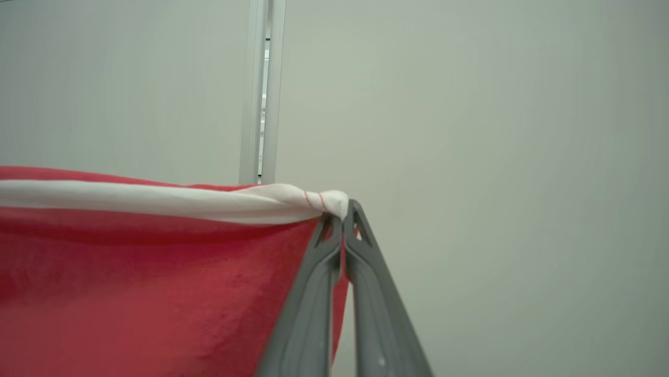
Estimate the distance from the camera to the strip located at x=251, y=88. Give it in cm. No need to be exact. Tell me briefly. Its depth is about 58cm.
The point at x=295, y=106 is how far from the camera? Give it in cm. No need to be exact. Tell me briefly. I'd estimate 58cm.
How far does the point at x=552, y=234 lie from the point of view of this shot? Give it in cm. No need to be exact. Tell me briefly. About 52cm.
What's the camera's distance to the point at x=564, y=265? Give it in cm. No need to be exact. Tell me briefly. It's about 52cm away.
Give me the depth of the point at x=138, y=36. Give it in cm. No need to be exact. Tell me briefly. Around 60cm.
